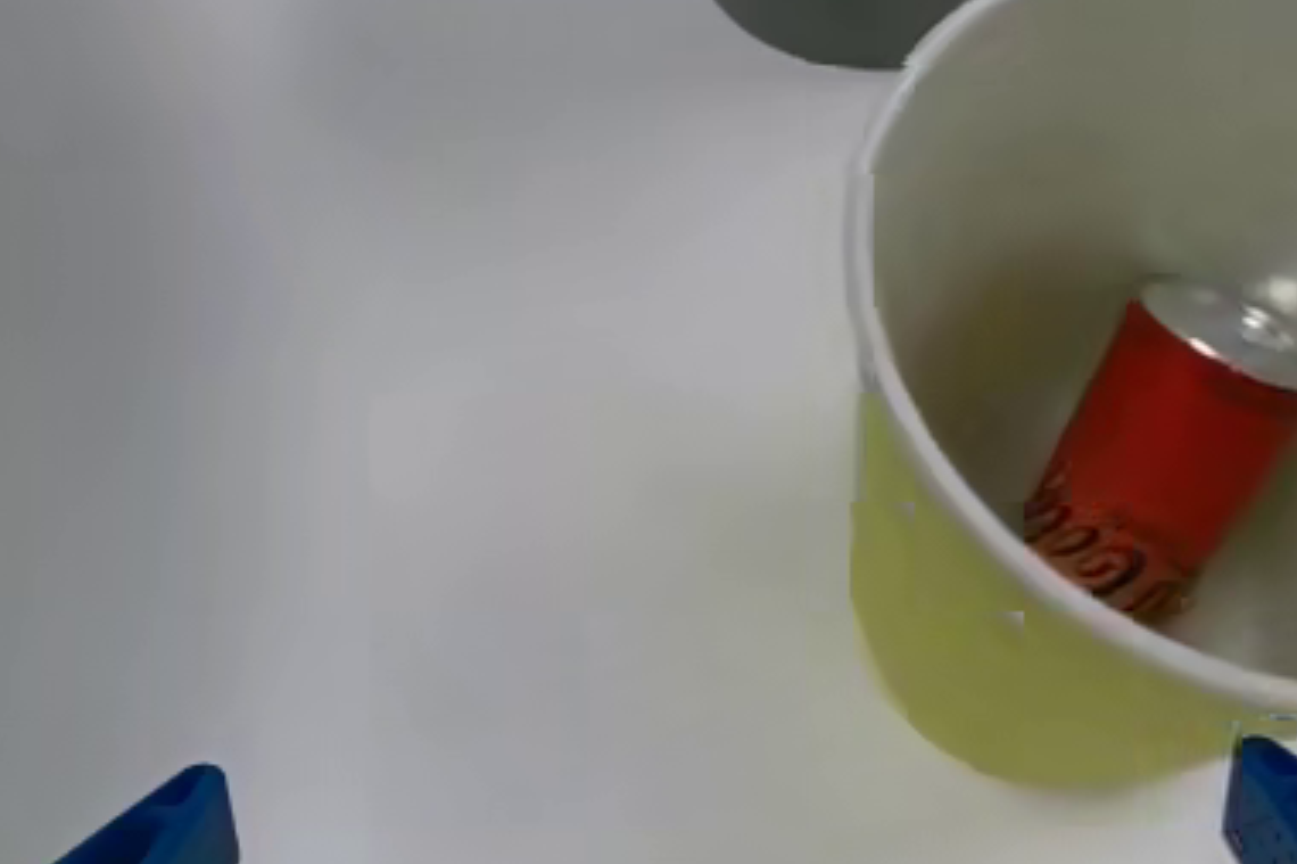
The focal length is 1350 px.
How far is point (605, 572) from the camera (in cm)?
51.5
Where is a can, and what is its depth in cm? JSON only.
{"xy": [1186, 411], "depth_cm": 42.5}
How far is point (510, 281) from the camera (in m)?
0.572
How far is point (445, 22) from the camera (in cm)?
63.4
